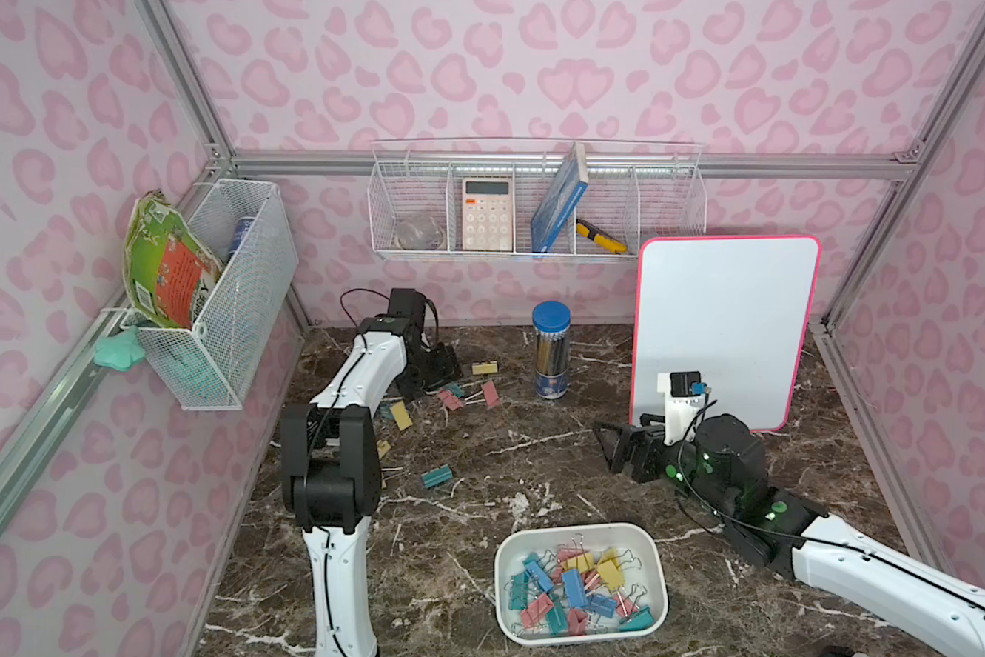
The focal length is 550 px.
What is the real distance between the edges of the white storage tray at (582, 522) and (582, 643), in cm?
16.8
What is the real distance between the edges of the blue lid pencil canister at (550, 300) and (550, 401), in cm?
21.7
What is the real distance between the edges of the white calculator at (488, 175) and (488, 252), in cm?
13.1
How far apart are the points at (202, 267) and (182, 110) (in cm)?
26.3
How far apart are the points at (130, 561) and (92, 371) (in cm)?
28.2
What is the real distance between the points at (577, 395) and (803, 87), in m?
0.654
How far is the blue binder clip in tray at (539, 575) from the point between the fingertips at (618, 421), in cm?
27.5
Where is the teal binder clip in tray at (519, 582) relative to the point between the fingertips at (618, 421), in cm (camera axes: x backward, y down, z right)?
-6.8, 25.4, -14.2
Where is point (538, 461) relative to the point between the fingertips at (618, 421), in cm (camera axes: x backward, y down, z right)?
-22.6, 9.3, -11.4
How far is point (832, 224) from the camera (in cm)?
108.8
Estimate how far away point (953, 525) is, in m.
0.936
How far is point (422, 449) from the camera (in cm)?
102.8
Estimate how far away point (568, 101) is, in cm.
91.4
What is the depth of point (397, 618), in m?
0.840
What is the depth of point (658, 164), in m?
0.954
